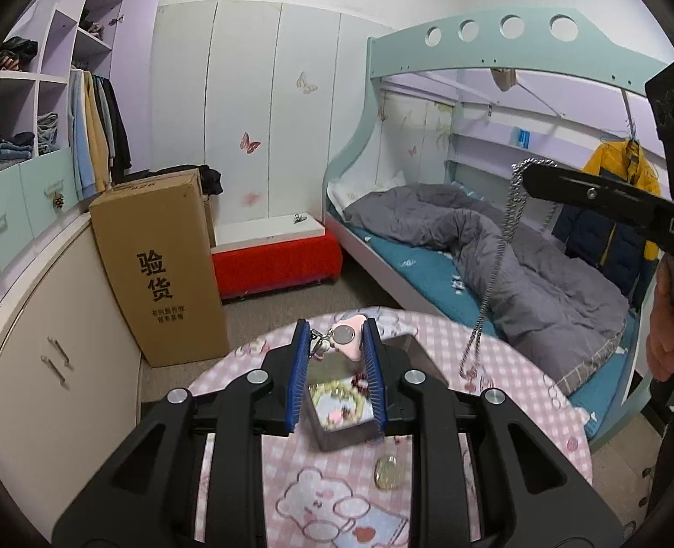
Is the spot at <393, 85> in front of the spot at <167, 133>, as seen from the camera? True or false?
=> False
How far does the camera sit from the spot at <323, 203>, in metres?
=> 1.79
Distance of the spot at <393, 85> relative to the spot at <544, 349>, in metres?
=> 1.78
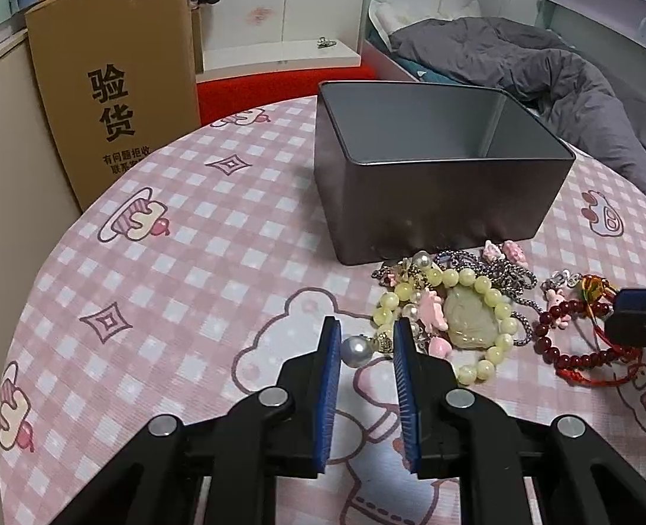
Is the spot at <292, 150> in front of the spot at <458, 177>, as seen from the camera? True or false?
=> False
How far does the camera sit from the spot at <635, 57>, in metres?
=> 1.07
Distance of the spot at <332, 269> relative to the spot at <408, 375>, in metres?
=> 0.12
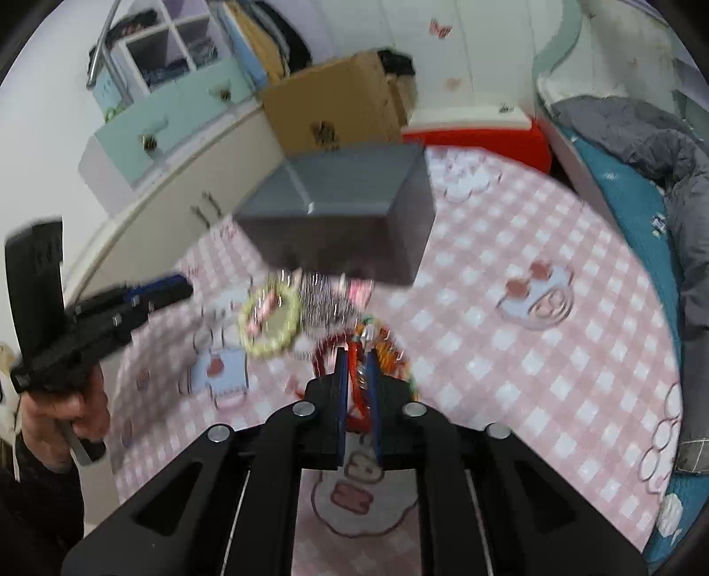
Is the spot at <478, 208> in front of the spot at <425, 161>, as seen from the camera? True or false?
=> False
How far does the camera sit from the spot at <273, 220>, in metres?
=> 0.19
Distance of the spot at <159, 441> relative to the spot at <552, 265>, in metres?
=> 0.35
